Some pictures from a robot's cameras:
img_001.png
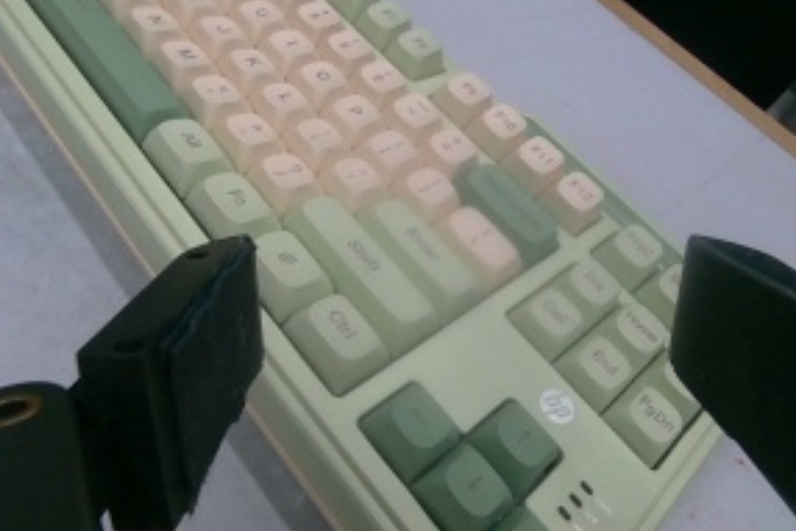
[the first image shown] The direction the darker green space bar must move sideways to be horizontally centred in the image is right.
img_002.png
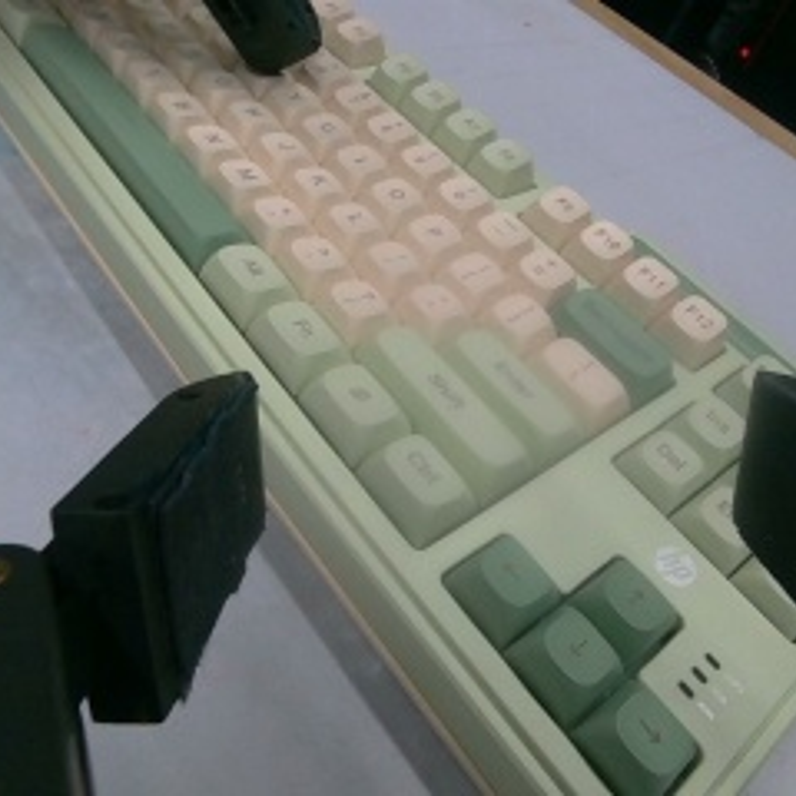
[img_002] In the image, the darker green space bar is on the left.
